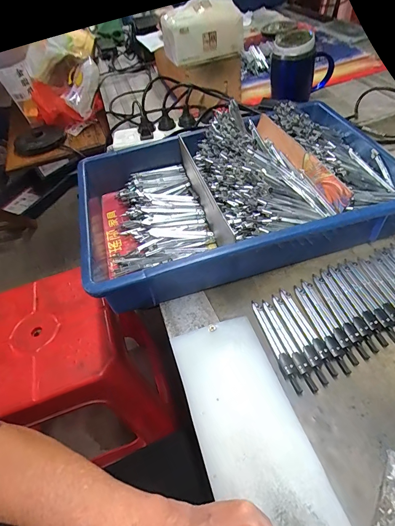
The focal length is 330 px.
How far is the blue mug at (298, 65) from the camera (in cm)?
66.2
